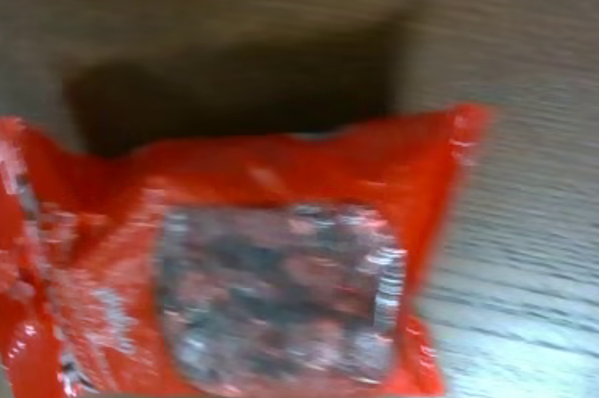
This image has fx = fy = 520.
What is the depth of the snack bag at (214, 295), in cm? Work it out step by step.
Actual span: about 7.3 cm
Opposite edges: (210, 139), (217, 394)
Span in the image = sqrt((217 - 210)^2 + (394 - 139)^2) = 255 px
Depth = focal length * actual span / span in the image = 520 * 7.3 / 255 = 14.9 cm
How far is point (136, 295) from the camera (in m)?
0.14
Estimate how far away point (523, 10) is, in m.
0.14
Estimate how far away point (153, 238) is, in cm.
13.6
